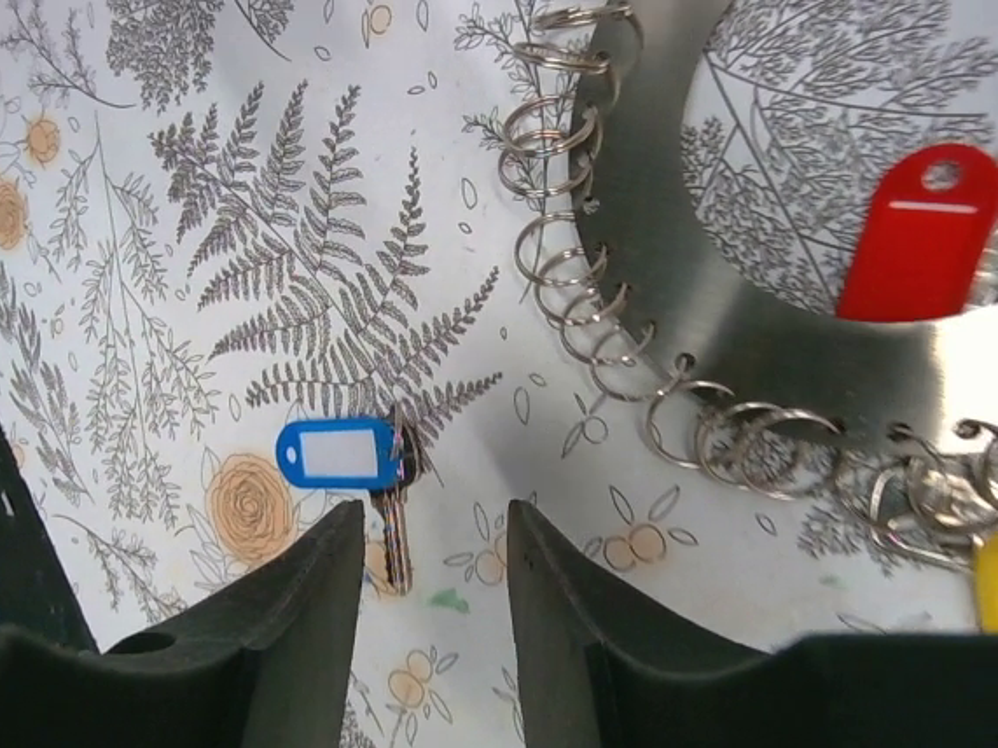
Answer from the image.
Would the loose blue key located at (343,455) have to move leftward in the image to sit directly above or below the red key located at (920,236)?
No
If someone looked at this image through the back of the sheet, on which side of the red key located at (920,236) would they see the loose blue key located at (343,455), left or right?
Right
In standard image coordinates, where y grows downward, which of the loose blue key located at (343,455) or the red key located at (920,236) has the larger y value?
The loose blue key
